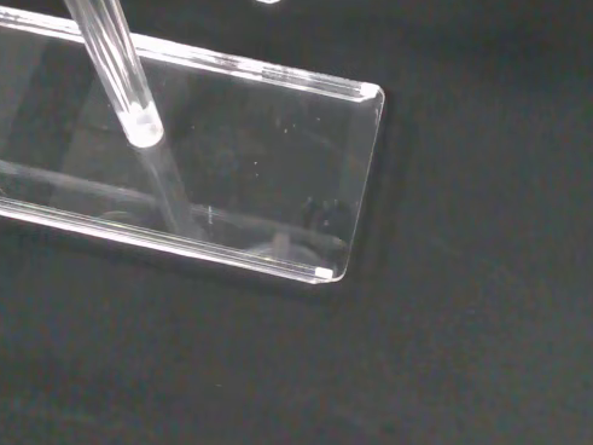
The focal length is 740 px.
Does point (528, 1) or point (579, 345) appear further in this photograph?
point (528, 1)

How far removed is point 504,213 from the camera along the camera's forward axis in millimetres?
314

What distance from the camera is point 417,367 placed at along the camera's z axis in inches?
11.41

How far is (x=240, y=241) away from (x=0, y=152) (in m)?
0.111

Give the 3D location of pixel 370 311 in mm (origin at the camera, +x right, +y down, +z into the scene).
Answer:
(30, 36, 298)

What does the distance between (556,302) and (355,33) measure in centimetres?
15.3

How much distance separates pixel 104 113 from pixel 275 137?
0.251ft

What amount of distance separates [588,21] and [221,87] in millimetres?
180

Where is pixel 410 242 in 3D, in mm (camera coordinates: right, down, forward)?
(48, 8, 309)

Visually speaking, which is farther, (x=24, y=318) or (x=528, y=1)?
(x=528, y=1)

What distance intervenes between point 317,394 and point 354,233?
0.068m

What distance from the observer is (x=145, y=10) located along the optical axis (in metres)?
0.353

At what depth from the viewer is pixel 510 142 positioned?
327mm

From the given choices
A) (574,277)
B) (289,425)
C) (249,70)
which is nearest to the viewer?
(289,425)

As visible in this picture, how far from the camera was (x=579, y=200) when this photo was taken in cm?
31.7

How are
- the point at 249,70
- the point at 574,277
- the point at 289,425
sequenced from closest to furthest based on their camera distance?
the point at 289,425 < the point at 574,277 < the point at 249,70

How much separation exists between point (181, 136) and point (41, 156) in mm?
59

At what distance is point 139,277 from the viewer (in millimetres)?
303

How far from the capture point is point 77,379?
288 millimetres

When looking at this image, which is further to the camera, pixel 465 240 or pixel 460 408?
pixel 465 240

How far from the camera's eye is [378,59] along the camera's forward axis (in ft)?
1.125

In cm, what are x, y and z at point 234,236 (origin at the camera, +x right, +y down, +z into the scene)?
(-2.6, 0.6, 30.9)

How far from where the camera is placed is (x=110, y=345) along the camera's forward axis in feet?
0.961
